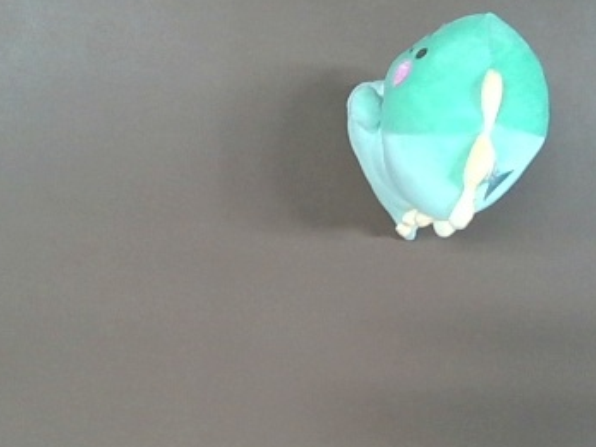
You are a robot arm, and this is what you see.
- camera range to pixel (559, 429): 24.1 in
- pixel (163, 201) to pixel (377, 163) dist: 7.5 in
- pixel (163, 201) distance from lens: 22.7 in
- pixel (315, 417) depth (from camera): 23.8 in
